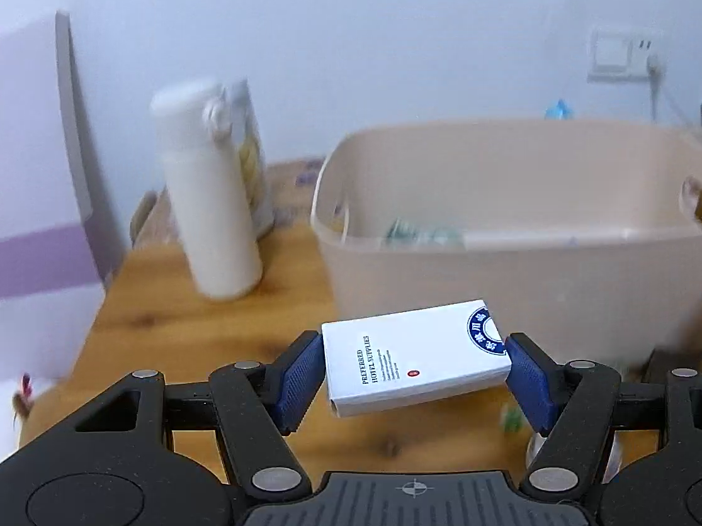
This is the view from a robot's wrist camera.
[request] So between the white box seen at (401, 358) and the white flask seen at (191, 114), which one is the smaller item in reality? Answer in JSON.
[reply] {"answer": "white box"}
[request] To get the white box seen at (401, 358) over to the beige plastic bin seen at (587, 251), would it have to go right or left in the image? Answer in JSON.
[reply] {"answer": "right"}
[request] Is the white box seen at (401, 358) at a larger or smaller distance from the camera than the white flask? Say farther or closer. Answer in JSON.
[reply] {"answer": "closer"}
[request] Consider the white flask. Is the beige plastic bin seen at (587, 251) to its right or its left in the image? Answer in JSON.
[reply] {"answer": "right"}
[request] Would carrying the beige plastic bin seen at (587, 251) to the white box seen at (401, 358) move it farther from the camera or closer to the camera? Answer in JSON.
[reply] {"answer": "closer"}
